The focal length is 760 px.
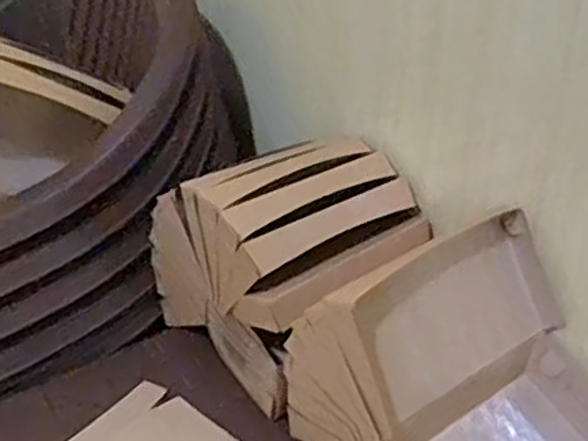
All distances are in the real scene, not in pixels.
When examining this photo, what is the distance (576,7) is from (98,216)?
0.489 metres

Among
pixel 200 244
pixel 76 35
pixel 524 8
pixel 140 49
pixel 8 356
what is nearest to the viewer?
pixel 524 8

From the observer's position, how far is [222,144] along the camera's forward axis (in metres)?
0.883

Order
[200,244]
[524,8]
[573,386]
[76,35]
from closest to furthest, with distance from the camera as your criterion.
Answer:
[524,8] → [573,386] → [200,244] → [76,35]

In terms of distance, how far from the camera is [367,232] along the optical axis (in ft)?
2.208

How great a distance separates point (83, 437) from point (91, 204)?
22.1cm

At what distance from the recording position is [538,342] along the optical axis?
2.058ft

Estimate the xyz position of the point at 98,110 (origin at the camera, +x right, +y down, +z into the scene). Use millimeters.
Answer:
(-198, -112, 791)

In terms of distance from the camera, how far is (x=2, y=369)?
77.1 centimetres

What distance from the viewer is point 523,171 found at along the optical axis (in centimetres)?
58.9

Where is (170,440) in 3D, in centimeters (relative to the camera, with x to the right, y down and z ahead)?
(-10.7, 19.1, 67.7)

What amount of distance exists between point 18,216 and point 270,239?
0.904ft

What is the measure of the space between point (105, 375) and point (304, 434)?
22.9cm

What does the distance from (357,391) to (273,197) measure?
19.5 cm

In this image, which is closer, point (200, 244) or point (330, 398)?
point (330, 398)

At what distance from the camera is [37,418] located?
711 millimetres

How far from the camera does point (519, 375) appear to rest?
64.5 centimetres

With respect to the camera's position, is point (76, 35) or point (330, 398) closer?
point (330, 398)

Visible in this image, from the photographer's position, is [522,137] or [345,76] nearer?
[522,137]

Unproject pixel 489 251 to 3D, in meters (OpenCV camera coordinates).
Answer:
(0.158, 0.025, 0.610)

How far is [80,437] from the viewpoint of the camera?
684 millimetres

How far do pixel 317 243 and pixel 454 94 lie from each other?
0.171m

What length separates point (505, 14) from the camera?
1.837 ft
